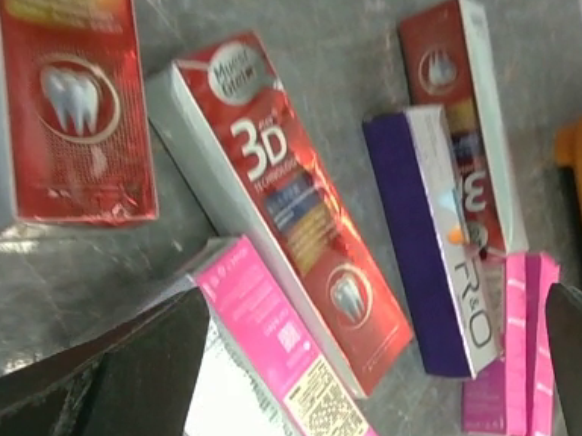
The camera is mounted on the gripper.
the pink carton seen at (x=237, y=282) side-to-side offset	Left by 0.07 m
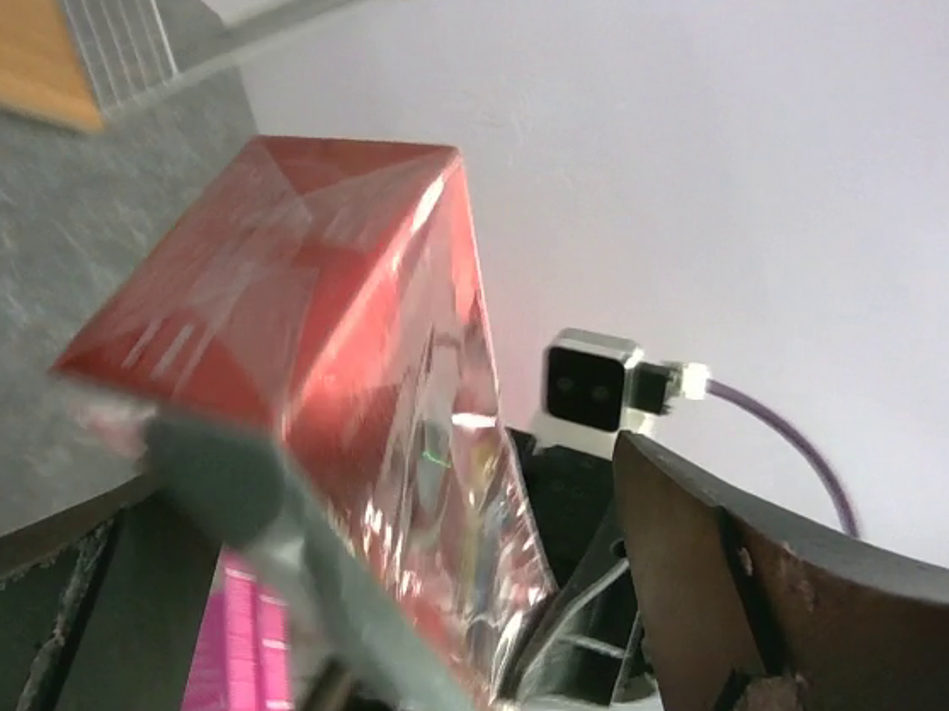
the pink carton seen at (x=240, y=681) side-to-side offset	Left by 0.11 m
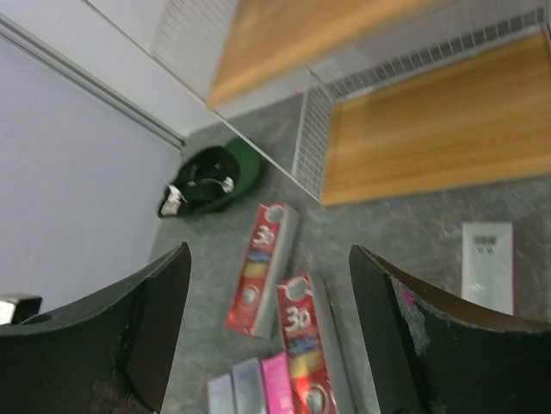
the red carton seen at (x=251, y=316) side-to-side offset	Left by 0.03 m
